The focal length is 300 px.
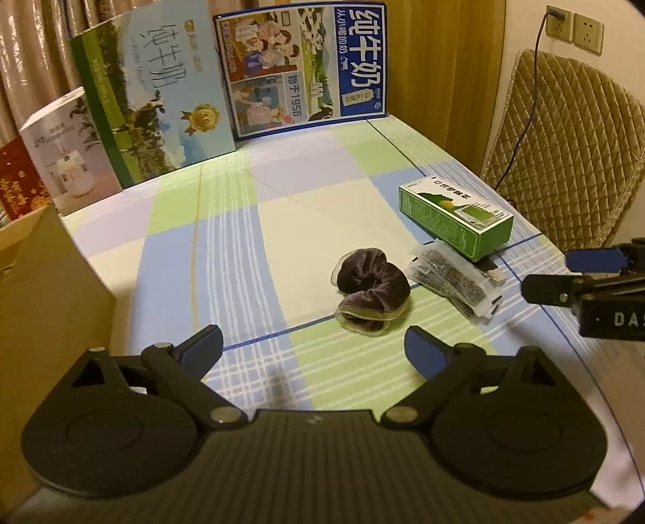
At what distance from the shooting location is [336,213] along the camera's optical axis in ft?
1.083

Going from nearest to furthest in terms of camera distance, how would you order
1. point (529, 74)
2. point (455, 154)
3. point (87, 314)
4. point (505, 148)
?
point (87, 314)
point (529, 74)
point (505, 148)
point (455, 154)

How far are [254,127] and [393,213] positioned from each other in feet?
0.970

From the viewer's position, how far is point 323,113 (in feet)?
1.601

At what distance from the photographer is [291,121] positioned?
0.484m

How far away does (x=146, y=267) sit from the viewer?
29.2 centimetres

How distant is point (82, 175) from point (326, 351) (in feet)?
1.487

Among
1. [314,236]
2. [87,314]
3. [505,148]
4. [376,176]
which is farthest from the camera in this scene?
[505,148]

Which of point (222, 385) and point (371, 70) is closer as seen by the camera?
point (222, 385)

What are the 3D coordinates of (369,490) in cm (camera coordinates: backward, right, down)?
(-3.9, 1.0, 4.0)

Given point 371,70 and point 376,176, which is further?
point 371,70

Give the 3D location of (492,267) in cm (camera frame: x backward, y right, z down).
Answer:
(-25.0, 17.0, 1.2)

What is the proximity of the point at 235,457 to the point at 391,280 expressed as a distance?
0.620ft

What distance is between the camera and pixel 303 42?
1.281 ft

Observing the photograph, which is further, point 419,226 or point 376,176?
point 376,176

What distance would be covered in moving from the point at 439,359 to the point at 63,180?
53.9cm

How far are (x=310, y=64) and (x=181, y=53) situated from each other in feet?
0.681

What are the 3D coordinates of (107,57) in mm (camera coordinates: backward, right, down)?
(-266, -281, -268)

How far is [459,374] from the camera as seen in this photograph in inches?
2.94

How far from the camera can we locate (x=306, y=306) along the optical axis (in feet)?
0.819

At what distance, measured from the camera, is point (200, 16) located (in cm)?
28.8

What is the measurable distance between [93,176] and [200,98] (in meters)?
0.214

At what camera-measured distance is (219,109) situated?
1.311ft
